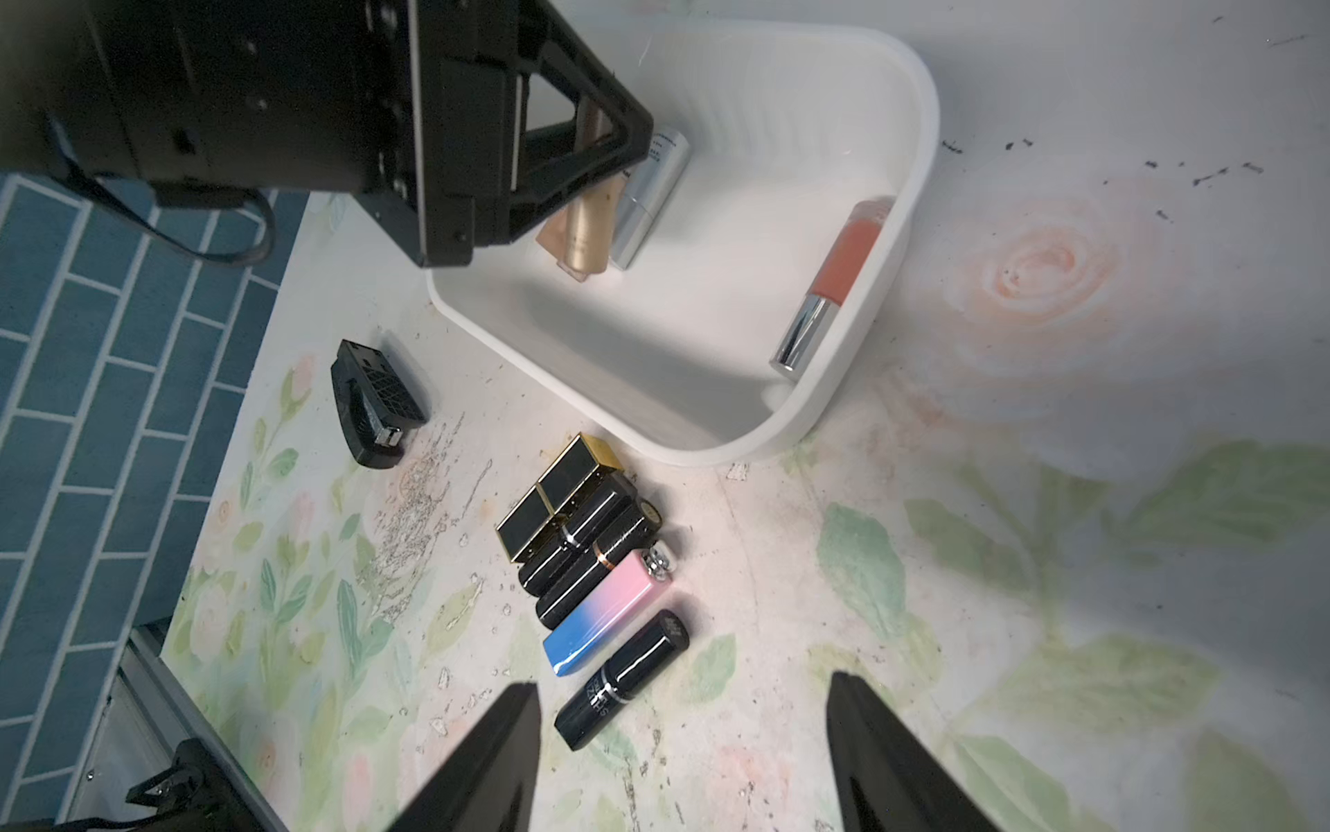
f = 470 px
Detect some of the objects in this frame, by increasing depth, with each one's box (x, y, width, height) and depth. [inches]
- coral lip gloss tube: [770, 198, 123, 183]; 7.7 in
- black lipstick tube: [555, 609, 134, 142]; 8.3 in
- coral lip gloss tube: [544, 541, 129, 135]; 8.6 in
- black lipstick tube: [535, 499, 127, 131]; 9.0 in
- white plastic bin: [429, 17, 510, 449]; 9.2 in
- black and gold lipstick: [495, 434, 127, 129]; 9.6 in
- black lipstick tube: [518, 472, 119, 126]; 9.7 in
- black stapler: [331, 340, 95, 129]; 13.1 in

